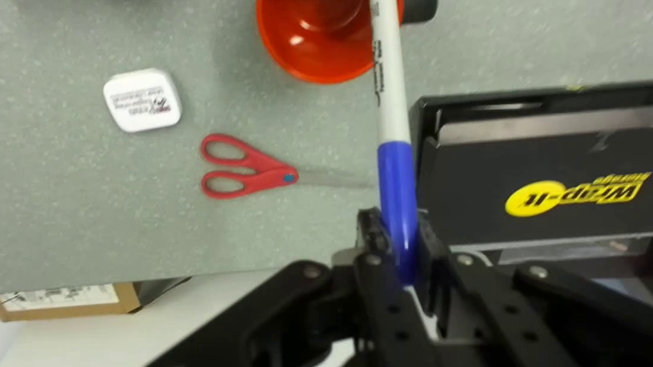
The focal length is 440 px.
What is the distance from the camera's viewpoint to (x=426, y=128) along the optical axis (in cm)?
38.3

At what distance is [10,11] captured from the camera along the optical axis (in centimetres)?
33.9

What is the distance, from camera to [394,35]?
0.589 ft

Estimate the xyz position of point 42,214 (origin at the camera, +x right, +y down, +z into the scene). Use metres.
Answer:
(-0.303, 0.033, 0.456)

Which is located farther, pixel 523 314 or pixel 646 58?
pixel 646 58

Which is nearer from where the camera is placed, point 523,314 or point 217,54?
point 523,314

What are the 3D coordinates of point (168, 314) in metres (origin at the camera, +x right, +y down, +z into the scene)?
(-0.280, 0.231, 0.763)

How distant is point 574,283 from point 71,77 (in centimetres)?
40.0

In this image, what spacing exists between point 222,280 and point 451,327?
0.722 meters

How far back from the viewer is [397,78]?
0.174 metres

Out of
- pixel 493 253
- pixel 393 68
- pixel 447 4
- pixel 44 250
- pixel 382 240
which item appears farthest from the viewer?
pixel 44 250

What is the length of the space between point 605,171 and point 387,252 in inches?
12.41

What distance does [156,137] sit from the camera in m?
0.407

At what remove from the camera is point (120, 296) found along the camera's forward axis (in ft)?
2.531

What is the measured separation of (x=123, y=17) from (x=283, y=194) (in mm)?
212

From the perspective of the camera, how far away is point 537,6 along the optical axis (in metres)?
0.345

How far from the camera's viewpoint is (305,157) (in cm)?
42.2

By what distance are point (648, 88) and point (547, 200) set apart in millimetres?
118

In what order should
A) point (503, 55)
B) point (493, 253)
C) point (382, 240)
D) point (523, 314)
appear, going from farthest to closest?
point (493, 253) → point (503, 55) → point (382, 240) → point (523, 314)

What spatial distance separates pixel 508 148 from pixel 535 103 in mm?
59

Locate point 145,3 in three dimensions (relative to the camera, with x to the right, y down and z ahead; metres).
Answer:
(-0.142, -0.141, 0.339)

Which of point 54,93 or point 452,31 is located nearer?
point 452,31

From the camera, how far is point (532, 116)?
0.341 m
